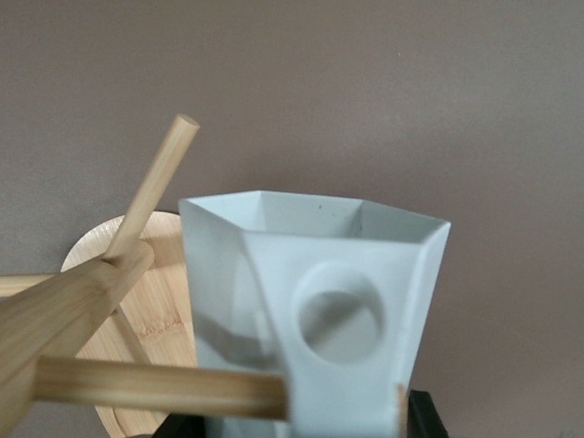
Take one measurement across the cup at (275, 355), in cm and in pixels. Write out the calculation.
True size ≈ 7.7 cm
Edges: (197, 355), (415, 355)
Apparent size = 415 − 197 = 218 px
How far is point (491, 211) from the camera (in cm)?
42.5
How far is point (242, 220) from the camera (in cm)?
18.5
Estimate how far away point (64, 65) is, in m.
0.299
